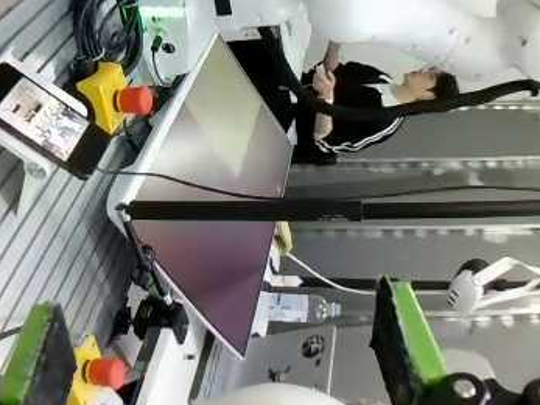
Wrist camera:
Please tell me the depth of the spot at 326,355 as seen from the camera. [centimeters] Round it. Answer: Approximately 107 centimeters
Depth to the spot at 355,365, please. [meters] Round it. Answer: Approximately 3.13 meters
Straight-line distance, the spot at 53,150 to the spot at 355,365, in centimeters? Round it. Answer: Approximately 286 centimeters
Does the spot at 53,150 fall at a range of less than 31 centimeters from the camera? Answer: Nope
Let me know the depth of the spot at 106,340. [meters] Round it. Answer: Approximately 0.83 meters
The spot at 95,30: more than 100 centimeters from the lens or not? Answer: Nope
